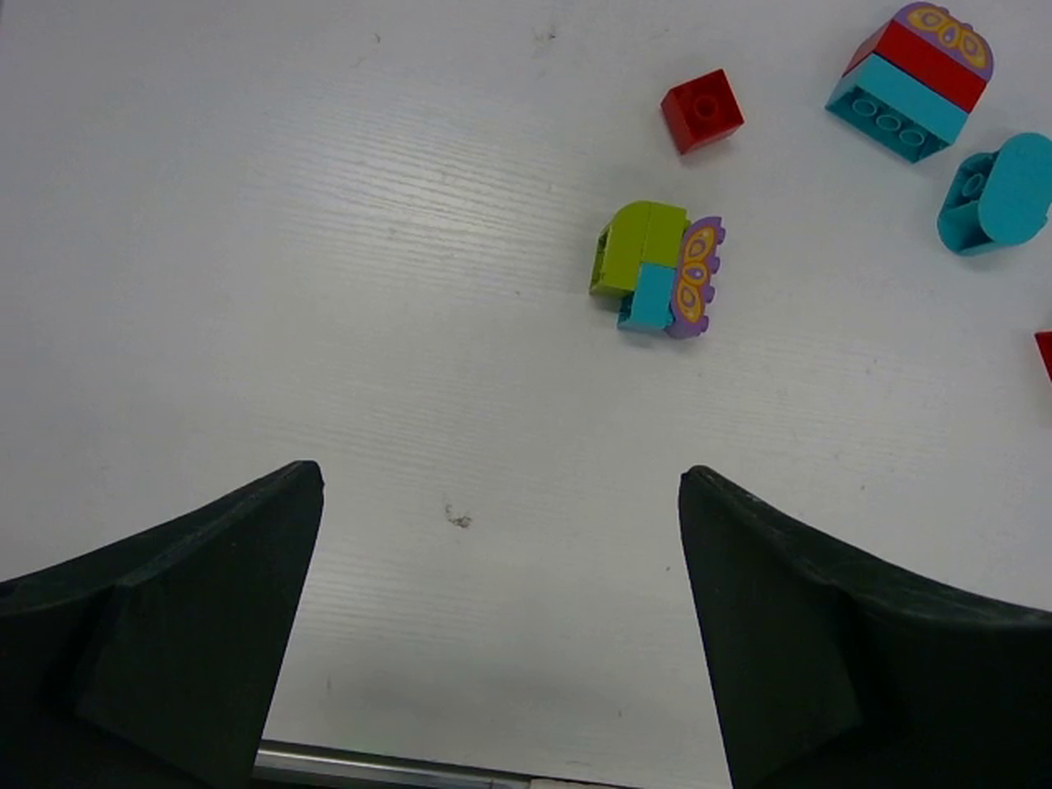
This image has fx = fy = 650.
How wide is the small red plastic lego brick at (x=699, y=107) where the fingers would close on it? 1.4 inches
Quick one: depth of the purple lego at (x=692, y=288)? 13.0 inches
